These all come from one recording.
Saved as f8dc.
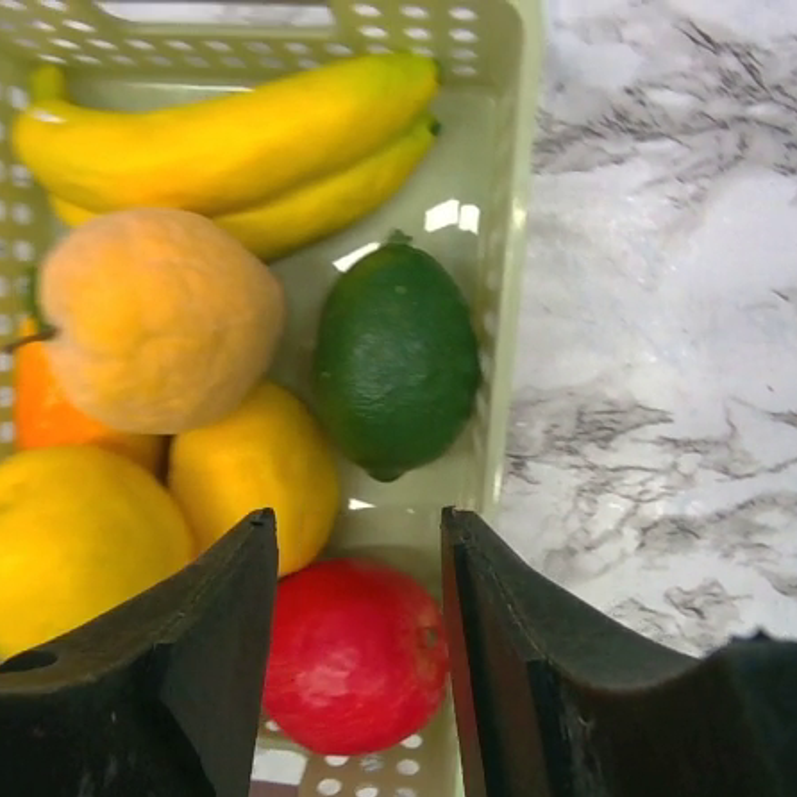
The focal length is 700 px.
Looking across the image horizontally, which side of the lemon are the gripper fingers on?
right
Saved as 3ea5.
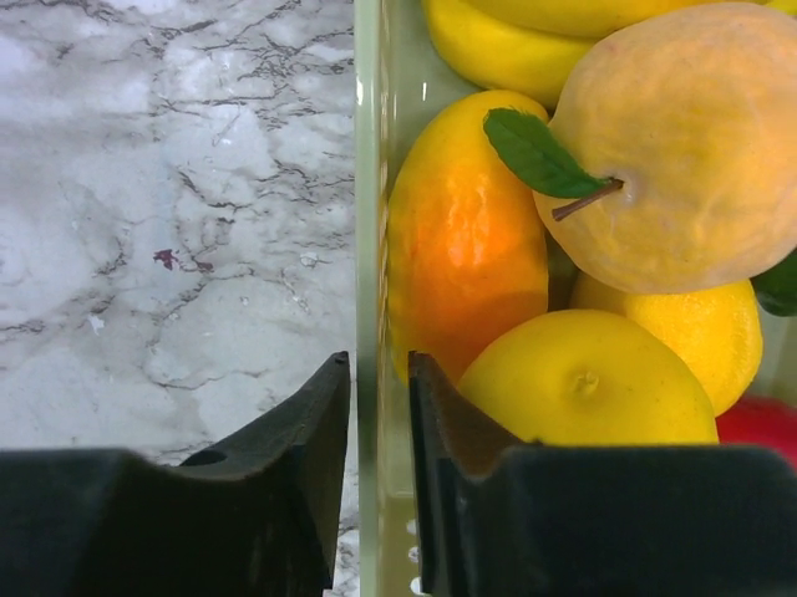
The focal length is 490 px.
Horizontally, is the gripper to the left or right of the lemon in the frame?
left
